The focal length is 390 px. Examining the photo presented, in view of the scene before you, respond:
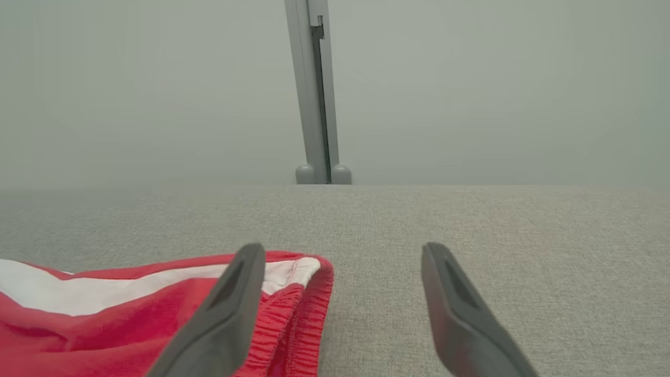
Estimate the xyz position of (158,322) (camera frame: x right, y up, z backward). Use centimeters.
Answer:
(-9.9, -7.5, -21.1)

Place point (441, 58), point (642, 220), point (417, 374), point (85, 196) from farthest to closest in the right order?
point (441, 58) > point (85, 196) > point (642, 220) > point (417, 374)

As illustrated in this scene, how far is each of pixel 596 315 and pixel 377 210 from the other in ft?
0.64

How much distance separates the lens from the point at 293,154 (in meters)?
0.78

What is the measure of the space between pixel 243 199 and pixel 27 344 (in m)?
0.23

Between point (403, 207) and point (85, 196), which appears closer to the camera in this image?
point (403, 207)

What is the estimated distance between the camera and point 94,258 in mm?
333

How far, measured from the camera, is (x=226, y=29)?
68.0 cm

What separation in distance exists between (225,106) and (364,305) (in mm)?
587

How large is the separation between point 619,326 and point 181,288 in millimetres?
268

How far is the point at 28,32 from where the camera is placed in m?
0.73

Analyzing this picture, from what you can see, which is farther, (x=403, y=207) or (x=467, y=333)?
(x=403, y=207)

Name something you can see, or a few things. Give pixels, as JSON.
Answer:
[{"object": "waistband", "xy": [288, 345]}]

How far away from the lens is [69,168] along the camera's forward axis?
0.87 meters

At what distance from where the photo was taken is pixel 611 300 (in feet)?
0.84

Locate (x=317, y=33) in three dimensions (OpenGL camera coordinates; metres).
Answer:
(-0.030, 0.256, -0.667)

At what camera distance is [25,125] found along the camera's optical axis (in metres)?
0.83

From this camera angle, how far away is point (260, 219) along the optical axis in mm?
376
